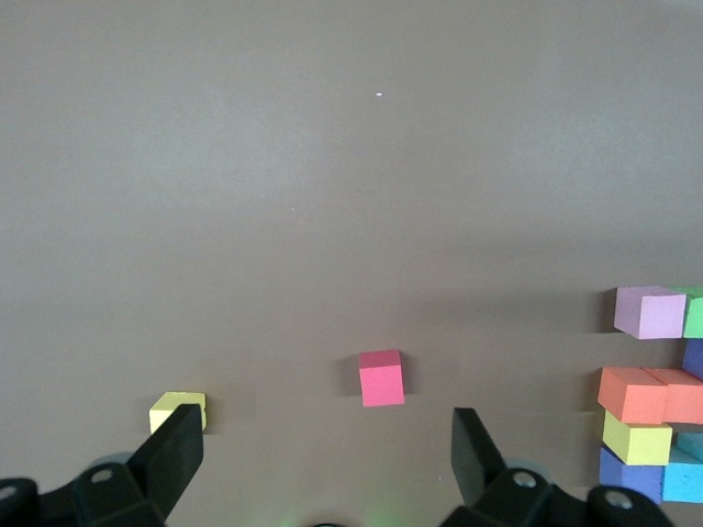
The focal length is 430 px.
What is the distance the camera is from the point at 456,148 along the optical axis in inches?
23.92

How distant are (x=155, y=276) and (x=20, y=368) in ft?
0.918

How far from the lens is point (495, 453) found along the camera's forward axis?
11.7 cm

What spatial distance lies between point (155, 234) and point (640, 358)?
0.771 metres

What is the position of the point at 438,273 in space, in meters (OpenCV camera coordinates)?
(0.126, 0.008, 0.640)

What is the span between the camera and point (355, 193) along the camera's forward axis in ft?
2.039

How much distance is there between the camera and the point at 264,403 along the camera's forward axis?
2.242ft

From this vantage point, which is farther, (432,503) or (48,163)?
(432,503)

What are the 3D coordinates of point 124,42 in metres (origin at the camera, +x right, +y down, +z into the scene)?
(-0.322, -0.316, 0.590)

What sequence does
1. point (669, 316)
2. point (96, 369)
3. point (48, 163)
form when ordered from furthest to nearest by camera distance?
point (96, 369) → point (48, 163) → point (669, 316)

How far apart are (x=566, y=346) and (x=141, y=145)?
27.82 inches

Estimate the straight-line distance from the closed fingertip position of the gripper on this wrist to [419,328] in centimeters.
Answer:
50.5

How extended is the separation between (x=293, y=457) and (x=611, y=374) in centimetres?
51.6

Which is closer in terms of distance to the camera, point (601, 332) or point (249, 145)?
point (249, 145)

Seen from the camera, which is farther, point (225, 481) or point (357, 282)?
point (225, 481)

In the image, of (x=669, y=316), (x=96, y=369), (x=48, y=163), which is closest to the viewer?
(x=669, y=316)

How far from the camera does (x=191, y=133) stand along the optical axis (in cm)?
61.0

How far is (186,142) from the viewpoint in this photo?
2.010ft

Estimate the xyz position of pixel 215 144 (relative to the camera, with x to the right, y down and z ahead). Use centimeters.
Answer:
(-20.1, -17.9, 61.3)

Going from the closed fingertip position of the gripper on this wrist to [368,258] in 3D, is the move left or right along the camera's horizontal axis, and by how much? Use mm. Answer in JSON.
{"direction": "right", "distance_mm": 31}

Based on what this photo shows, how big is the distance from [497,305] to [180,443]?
0.582 metres

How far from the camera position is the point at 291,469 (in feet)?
2.307

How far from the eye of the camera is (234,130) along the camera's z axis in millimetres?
609

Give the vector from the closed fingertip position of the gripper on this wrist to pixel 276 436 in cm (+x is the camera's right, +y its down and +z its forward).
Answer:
(-11.8, 21.3, 52.9)

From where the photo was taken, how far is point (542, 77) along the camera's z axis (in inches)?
23.16

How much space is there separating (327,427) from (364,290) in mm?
236

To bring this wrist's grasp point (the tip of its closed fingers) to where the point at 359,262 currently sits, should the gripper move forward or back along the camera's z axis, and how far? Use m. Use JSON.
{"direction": "forward", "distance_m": 0.475}
